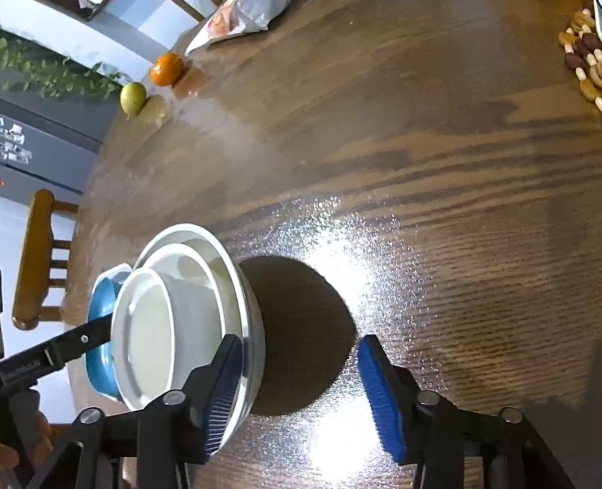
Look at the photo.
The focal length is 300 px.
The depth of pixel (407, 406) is 7.1cm.
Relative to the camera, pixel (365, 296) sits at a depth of 15.4cm.
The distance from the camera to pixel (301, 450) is 14.6cm.
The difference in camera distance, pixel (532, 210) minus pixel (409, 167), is -4.4cm.
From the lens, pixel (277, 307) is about 18.3cm away.
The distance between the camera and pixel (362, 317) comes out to 15.2cm.
